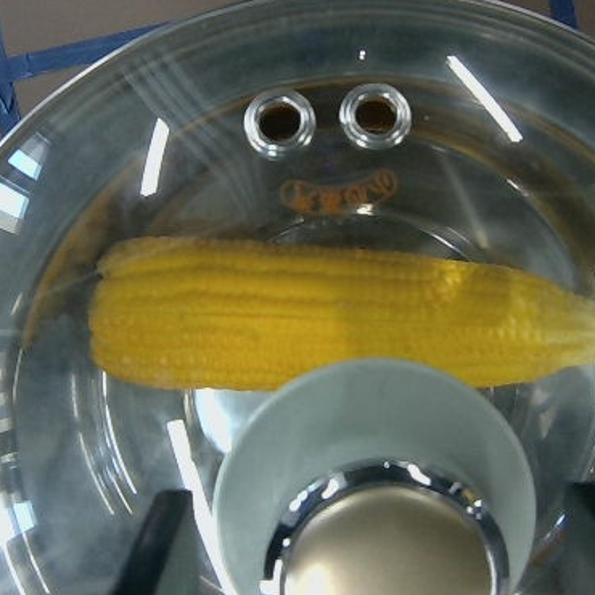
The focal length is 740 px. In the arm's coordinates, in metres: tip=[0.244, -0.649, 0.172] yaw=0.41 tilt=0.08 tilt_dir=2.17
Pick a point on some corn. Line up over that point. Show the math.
Corn: at (190, 311)
Spot straight below the gripper: (376, 512)
Offset right in the picture ≈ -0.053 m
Offset up in the picture ≈ 0.036 m
Picture right, in the arm's axes = (cos(yaw), sin(yaw)) = (cos(0.41), sin(0.41)) = (0.917, 0.399)
Picture up, in the arm's axes = (-sin(yaw), cos(yaw)) = (-0.399, 0.917)
Move = offset right × picture right + offset up × picture up = -0.053 × (0.917, 0.399) + 0.036 × (-0.399, 0.917) = (-0.063, 0.012) m
Target = tip + move = (0.244, -0.649) + (-0.063, 0.012) = (0.181, -0.637) m
Distance to move = √((-0.063)² + 0.012²) = 0.064 m
Already lined up (within 0.02 m)? 0.064 ≥ 0.02, so no
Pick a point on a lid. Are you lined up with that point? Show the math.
Lid: at (307, 113)
Spot straight below the gripper: (376, 512)
Offset right in the picture ≈ -0.015 m
Offset up in the picture ≈ 0.094 m
Picture right, in the arm's axes = (cos(yaw), sin(yaw)) = (cos(0.41), sin(0.41)) = (0.917, 0.399)
Picture up, in the arm's axes = (-sin(yaw), cos(yaw)) = (-0.399, 0.917)
Move = offset right × picture right + offset up × picture up = -0.015 × (0.917, 0.399) + 0.094 × (-0.399, 0.917) = (-0.051, 0.080) m
Target = tip + move = (0.244, -0.649) + (-0.051, 0.080) = (0.193, -0.569) m
Distance to move = √((-0.051)² + 0.080²) = 0.095 m
Lined up (within 0.02 m)? 0.095 ≥ 0.02, so no
